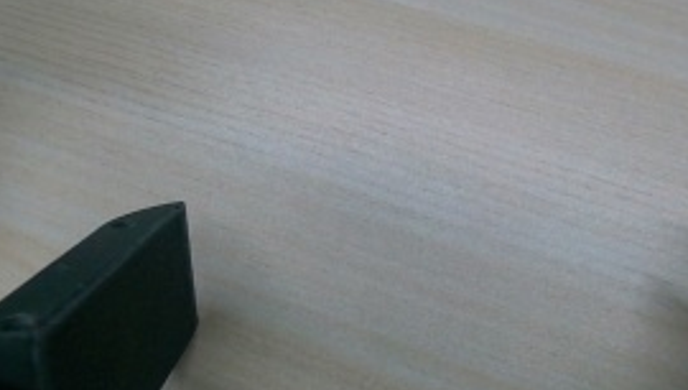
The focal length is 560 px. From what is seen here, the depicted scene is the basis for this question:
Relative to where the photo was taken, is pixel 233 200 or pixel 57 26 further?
pixel 57 26

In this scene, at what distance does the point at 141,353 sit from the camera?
79mm

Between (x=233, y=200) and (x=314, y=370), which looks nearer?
(x=314, y=370)

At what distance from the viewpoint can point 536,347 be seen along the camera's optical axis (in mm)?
123

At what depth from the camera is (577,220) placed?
13.7cm

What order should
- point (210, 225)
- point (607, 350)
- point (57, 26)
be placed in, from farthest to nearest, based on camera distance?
point (57, 26) → point (210, 225) → point (607, 350)

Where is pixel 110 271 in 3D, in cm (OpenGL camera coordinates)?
(-2.9, -0.9, -7.2)

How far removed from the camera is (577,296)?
12.8 centimetres

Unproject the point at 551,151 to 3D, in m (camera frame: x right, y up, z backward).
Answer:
(0.057, 0.012, -0.147)

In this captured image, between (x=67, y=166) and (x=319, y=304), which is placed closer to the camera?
(x=319, y=304)

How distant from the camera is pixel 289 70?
0.17 metres

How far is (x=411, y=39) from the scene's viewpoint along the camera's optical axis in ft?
0.56

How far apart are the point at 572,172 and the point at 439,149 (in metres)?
0.04

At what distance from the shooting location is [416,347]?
0.13m

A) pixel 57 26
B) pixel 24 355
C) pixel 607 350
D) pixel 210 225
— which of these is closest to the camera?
pixel 24 355

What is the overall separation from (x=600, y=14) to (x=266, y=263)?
0.13 m

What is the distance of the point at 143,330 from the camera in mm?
80

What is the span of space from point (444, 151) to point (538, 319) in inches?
1.99

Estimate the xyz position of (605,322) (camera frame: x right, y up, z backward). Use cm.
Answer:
(6.1, -3.0, -12.5)

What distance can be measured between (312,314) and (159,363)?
0.05 metres

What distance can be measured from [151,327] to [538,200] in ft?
0.33

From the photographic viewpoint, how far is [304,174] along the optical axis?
0.490ft

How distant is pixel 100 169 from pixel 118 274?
9.1 cm
